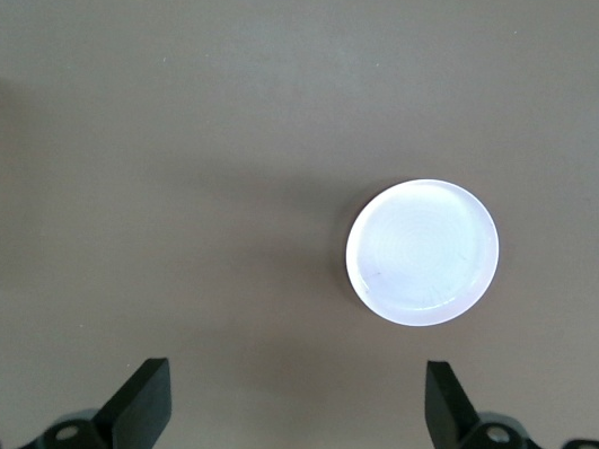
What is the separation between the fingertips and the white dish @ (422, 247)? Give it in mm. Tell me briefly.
The gap is 392 mm.
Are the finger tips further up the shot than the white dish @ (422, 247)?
No.
